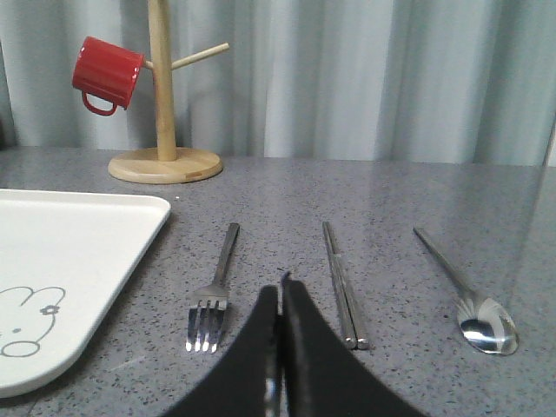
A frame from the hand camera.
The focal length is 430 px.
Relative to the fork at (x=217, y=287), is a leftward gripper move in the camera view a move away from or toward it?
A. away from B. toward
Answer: B
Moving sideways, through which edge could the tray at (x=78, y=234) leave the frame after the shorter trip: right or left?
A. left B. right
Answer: A
